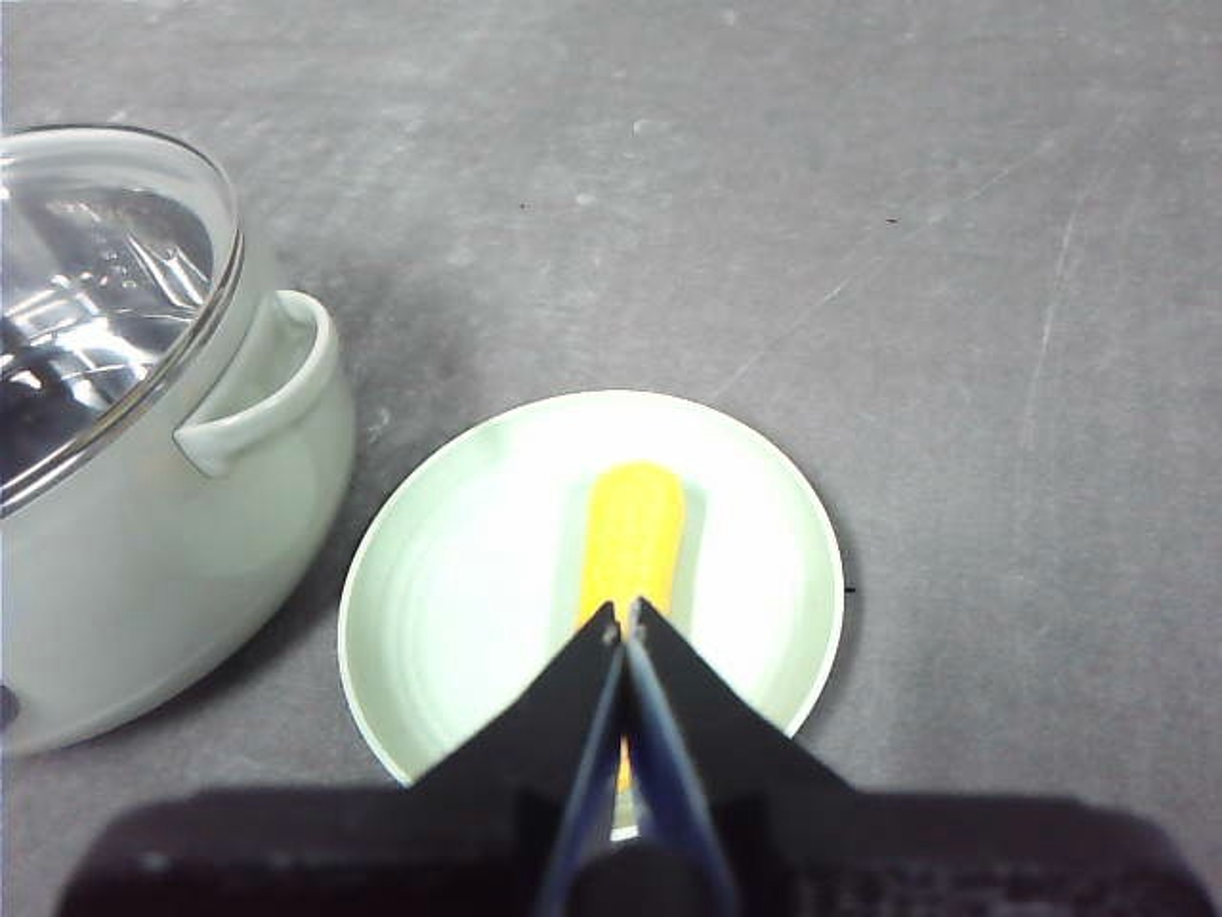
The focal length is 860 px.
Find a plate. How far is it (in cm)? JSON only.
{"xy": [457, 572], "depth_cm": 37.7}
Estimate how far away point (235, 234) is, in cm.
32.3
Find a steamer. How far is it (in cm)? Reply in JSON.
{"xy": [134, 537], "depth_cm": 28.1}
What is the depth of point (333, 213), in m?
0.568
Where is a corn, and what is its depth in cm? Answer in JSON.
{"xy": [638, 526], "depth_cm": 34.0}
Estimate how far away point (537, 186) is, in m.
0.560
